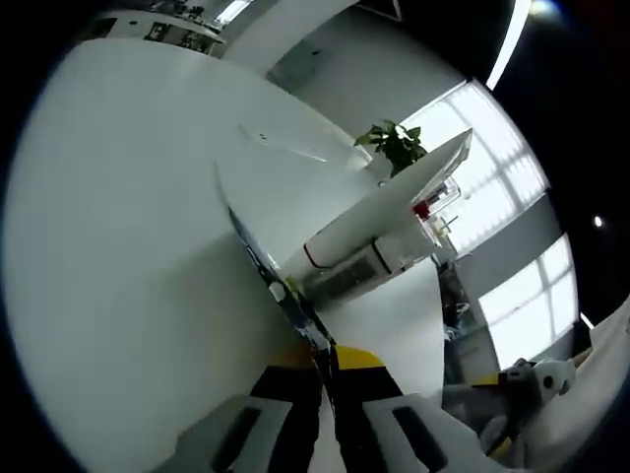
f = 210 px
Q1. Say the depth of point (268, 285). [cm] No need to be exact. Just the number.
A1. 15

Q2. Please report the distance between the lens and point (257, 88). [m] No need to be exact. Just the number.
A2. 0.47

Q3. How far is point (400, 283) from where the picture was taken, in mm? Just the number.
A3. 393

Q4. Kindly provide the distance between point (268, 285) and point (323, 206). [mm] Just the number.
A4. 189

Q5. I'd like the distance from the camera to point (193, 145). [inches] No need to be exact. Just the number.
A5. 6

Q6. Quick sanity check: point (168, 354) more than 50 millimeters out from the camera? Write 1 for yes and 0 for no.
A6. 1

